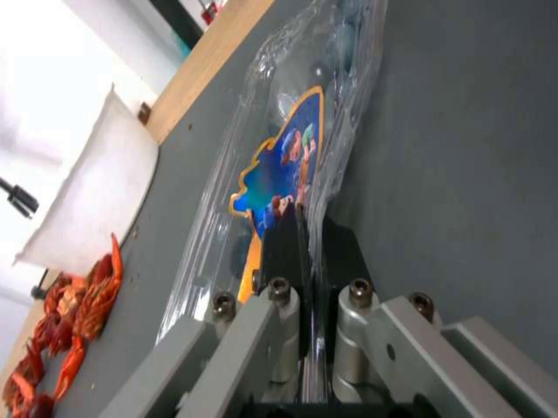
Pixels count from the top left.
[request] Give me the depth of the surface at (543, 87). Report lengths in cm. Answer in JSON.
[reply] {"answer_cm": 9.9}
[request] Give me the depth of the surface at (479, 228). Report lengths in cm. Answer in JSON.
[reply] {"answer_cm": 9.6}
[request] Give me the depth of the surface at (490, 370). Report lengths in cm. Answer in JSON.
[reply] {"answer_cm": 6.4}
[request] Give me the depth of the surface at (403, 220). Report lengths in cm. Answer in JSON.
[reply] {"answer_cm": 11.7}
